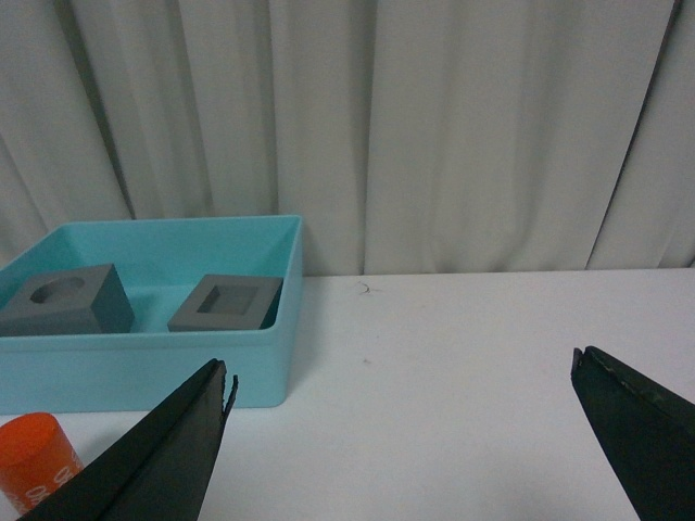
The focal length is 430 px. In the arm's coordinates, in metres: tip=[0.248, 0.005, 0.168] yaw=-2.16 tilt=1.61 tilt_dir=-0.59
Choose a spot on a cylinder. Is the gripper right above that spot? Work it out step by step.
Cylinder: pixel (38, 461)
Where the gripper would land: below the image
Offset right in the image ~ -0.227 m
Offset up in the image ~ 0.120 m
Image right, in the arm's axes = (cos(yaw), sin(yaw)) = (cos(-2.16), sin(-2.16)) = (-0.556, -0.831)
Image up, in the arm's axes = (-sin(yaw), cos(yaw)) = (0.831, -0.556)
Move = offset right * image right + offset up * image up = -0.227 * (-0.556, -0.831) + 0.120 * (0.831, -0.556) = (0.226, 0.122) m
New position = tip + move = (0.248, 0.005) + (0.226, 0.122) = (0.474, 0.127) m
Length of the move = sqrt(0.226**2 + 0.122**2) = 0.257 m
Lined up (within 0.02 m)? 0.257 >= 0.02, so no
